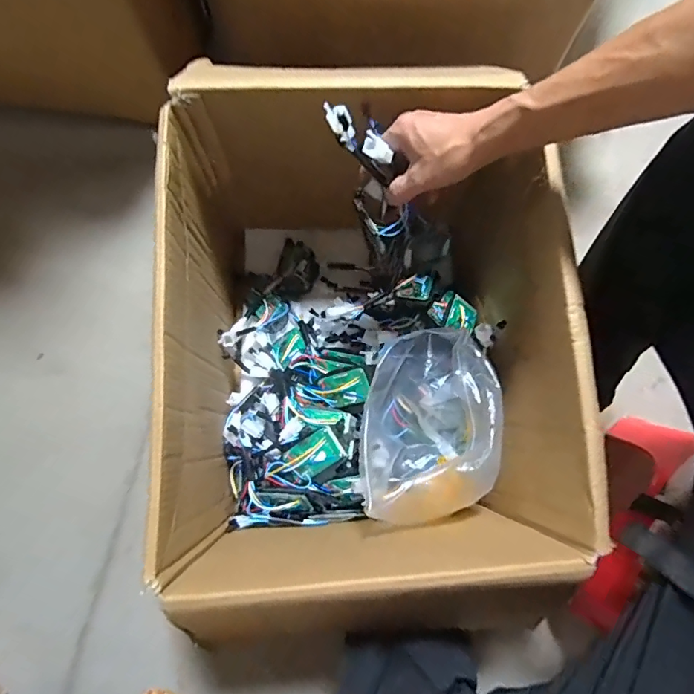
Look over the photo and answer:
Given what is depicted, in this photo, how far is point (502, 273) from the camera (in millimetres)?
665

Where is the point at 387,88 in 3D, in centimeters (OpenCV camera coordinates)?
(4.3, -27.8, 51.0)

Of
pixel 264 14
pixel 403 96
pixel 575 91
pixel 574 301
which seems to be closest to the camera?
pixel 575 91

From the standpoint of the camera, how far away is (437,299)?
75.6cm

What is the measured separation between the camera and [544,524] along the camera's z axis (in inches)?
20.83

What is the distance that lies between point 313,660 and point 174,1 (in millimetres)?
1054

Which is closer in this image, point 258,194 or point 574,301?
point 574,301

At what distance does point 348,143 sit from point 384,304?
0.302 m

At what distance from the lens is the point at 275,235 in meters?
0.842

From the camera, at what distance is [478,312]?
764 mm

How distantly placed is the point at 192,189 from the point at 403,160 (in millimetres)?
257

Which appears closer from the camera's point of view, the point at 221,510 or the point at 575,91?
the point at 575,91

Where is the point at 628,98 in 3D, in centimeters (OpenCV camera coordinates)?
(21.7, -19.1, 36.5)

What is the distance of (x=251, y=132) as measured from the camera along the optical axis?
28.17 inches

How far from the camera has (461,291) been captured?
0.780 meters

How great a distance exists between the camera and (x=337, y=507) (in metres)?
0.686

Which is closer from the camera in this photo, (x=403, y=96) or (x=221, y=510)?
(x=403, y=96)

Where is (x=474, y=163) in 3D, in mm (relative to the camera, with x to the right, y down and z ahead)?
(121, -174, 452)

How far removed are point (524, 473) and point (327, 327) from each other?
369 mm

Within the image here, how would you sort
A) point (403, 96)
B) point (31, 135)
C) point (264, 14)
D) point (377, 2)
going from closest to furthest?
point (403, 96)
point (377, 2)
point (264, 14)
point (31, 135)

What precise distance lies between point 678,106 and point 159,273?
462 millimetres

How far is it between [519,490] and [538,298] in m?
0.236

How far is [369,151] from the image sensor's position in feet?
1.574
